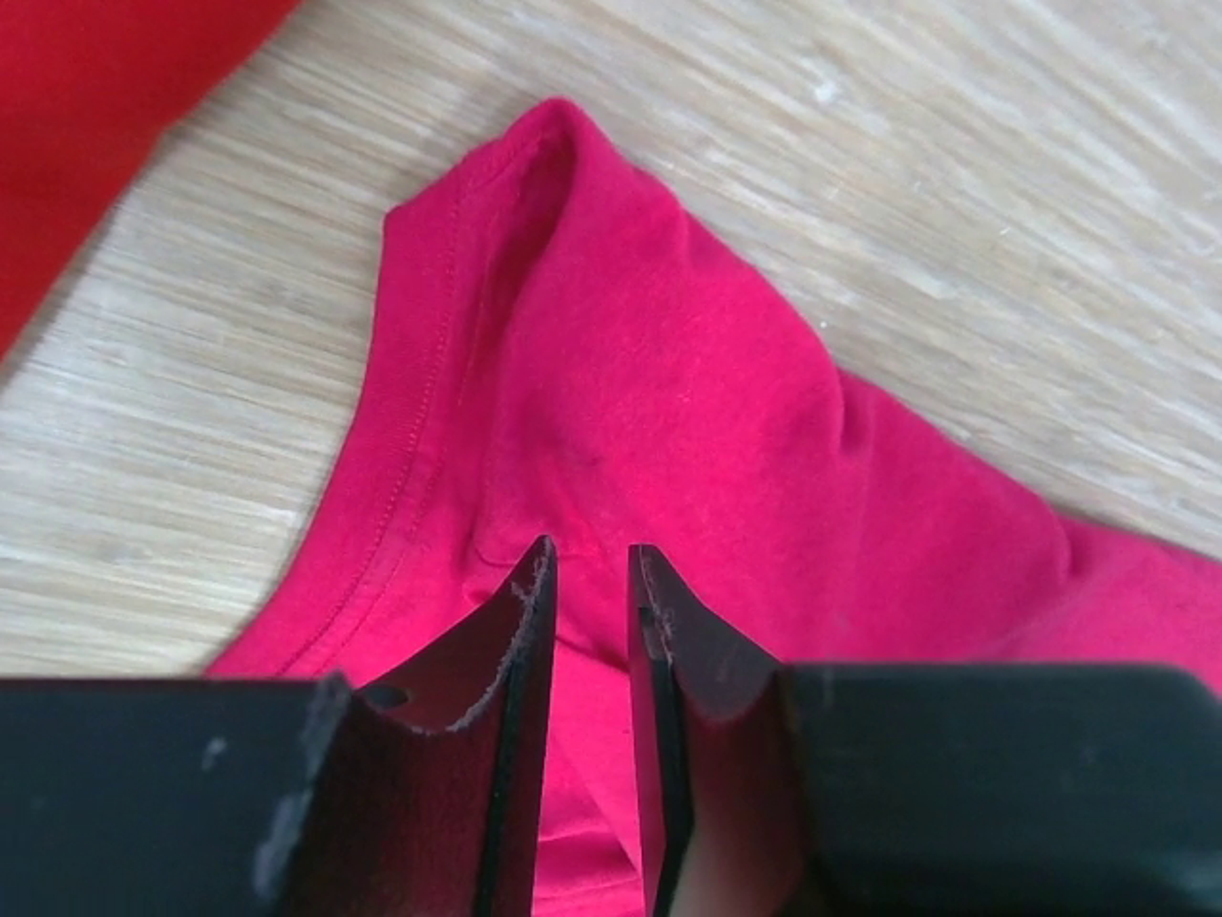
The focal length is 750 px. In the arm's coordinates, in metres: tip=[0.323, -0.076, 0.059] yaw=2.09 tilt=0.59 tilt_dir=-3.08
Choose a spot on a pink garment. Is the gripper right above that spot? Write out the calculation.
Pink garment: at (592, 381)
Going straight down, the gripper lands at: (554, 488)
Gap right in the picture ≈ 0.009 m
Gap up in the picture ≈ 0.026 m
Picture right, in the arm's axes = (cos(yaw), sin(yaw)) = (cos(2.09), sin(2.09)) = (-0.496, 0.868)
Picture up, in the arm's axes = (-sin(yaw), cos(yaw)) = (-0.868, -0.496)
Move = gap right · picture right + gap up · picture up = 0.009 · (-0.496, 0.868) + 0.026 · (-0.868, -0.496) = (-0.027, -0.005) m
Goal = tip + move = (0.323, -0.076) + (-0.027, -0.005) = (0.296, -0.081) m
Distance to move = √((-0.027)² + (-0.005)²) = 0.027 m
Lined up (within 0.02 m)? 0.027 ≥ 0.02, so no
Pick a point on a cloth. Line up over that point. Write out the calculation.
Cloth: at (100, 75)
Going straight down, the gripper lands at: (554, 488)
Gap right in the picture ≈ -0.075 m
Gap up in the picture ≈ 0.086 m
Picture right, in the arm's axes = (cos(yaw), sin(yaw)) = (cos(2.09), sin(2.09)) = (-0.496, 0.868)
Picture up, in the arm's axes = (-sin(yaw), cos(yaw)) = (-0.868, -0.496)
Move = gap right · picture right + gap up · picture up = -0.075 · (-0.496, 0.868) + 0.086 · (-0.868, -0.496) = (-0.037, -0.108) m
Goal = tip + move = (0.323, -0.076) + (-0.037, -0.108) = (0.286, -0.184) m
Distance to move = √((-0.037)² + (-0.108)²) = 0.114 m
Lined up before the move (within 0.02 m)? 0.114 ≥ 0.02, so no
